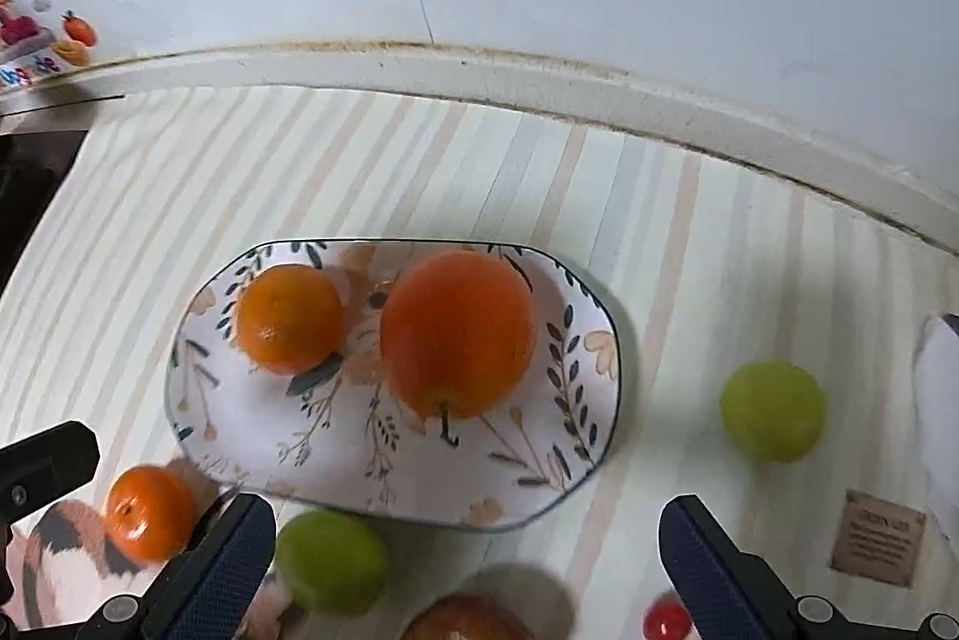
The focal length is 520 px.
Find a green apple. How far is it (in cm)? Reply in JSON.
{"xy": [331, 555], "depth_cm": 22.9}
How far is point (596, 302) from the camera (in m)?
0.267
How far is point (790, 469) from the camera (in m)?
0.249
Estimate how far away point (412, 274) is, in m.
0.240
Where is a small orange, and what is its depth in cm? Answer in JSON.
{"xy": [288, 315], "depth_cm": 26.5}
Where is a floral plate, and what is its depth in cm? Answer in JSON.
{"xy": [325, 437], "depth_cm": 28.9}
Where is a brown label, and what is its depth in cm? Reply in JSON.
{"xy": [877, 543], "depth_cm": 22.3}
